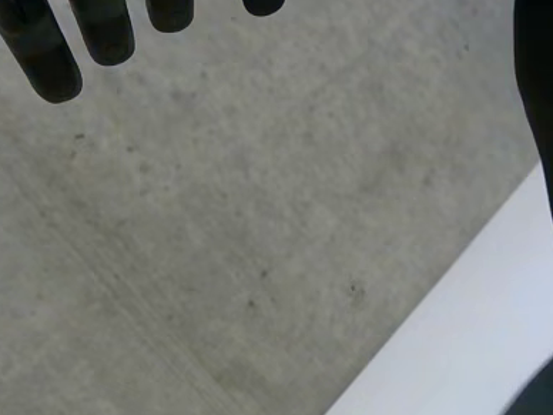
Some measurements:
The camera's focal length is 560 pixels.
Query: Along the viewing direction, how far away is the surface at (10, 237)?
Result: approximately 58.3 centimetres
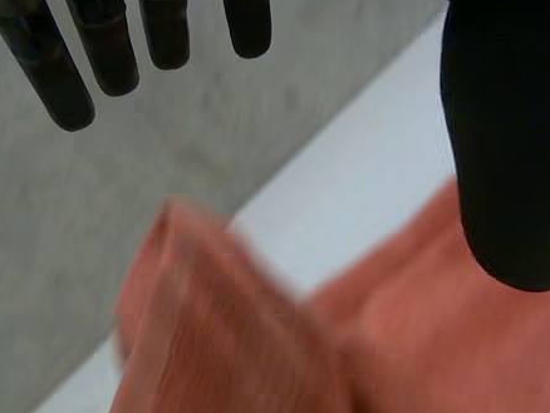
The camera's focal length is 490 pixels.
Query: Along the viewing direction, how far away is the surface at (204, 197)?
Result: approximately 69.5 centimetres
